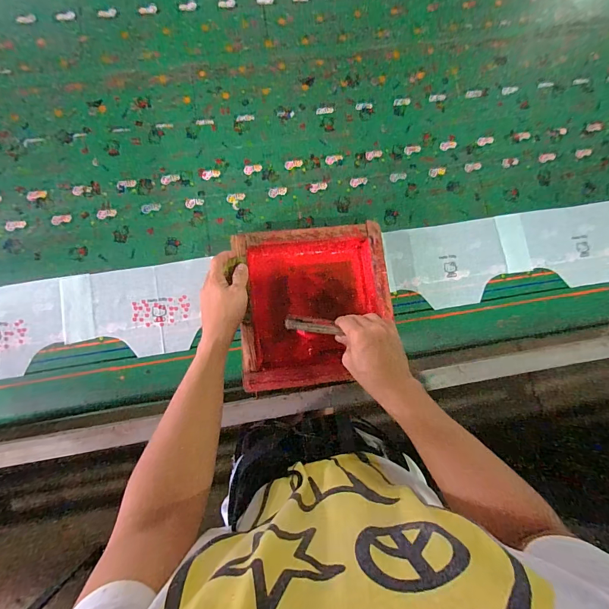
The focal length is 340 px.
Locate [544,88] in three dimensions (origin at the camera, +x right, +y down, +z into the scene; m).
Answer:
(0.476, -0.427, 0.680)

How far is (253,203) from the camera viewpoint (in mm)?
623

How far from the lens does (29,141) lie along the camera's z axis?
0.613 meters

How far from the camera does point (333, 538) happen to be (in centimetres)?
30.4

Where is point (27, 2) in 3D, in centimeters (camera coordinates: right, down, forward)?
(-52.3, -57.0, 64.7)

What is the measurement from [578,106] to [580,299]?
39.0cm

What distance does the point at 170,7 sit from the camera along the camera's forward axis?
0.660 m

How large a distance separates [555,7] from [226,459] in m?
1.080

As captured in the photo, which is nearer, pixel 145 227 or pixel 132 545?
pixel 132 545

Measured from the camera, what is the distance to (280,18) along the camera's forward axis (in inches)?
26.39

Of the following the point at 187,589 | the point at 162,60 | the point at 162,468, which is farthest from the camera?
the point at 162,60

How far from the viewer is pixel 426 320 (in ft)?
2.037

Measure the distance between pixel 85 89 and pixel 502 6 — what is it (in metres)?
0.839

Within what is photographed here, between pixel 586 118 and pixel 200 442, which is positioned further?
pixel 586 118

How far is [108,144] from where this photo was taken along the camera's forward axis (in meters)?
0.618

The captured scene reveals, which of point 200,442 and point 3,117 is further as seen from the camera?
point 3,117

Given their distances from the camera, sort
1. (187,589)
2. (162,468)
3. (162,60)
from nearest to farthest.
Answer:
1. (187,589)
2. (162,468)
3. (162,60)

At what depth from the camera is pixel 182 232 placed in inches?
23.96

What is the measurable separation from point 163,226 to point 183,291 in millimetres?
122

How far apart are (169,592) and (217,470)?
0.274 metres

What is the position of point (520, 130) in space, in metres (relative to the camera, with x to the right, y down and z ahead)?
(0.420, -0.338, 0.667)

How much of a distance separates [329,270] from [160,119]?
0.417m

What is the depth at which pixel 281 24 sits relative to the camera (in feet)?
2.203
